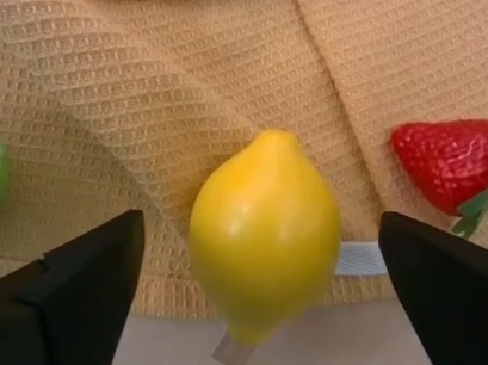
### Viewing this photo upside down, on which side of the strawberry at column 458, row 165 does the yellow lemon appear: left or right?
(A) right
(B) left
(A) right

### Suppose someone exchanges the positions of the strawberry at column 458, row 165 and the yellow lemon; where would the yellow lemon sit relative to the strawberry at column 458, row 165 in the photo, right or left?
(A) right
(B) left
(A) right

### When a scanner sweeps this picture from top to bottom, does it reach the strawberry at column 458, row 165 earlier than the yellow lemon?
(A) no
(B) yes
(B) yes

